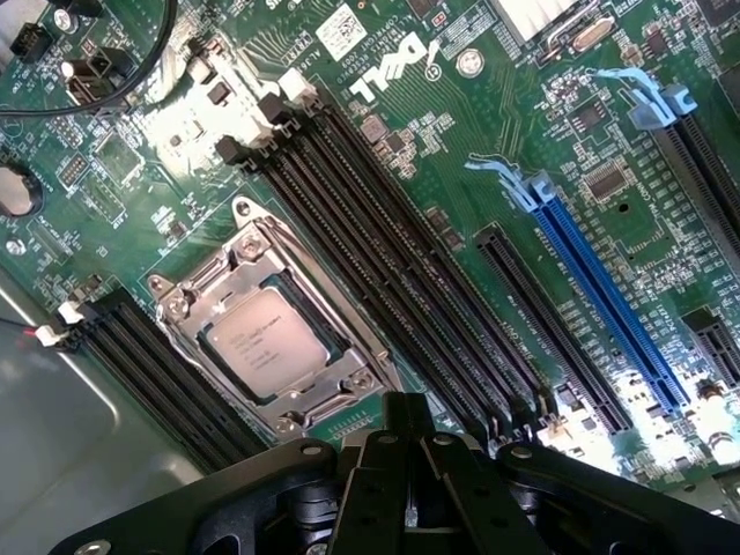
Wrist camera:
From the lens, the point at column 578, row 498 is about 8.9 cm away.
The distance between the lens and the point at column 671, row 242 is 14.8 cm.
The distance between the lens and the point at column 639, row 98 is 12.2 cm.
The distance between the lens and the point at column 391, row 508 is 7.9 cm.
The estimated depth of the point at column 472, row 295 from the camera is 16.4 cm.
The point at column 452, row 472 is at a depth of 9.3 cm.
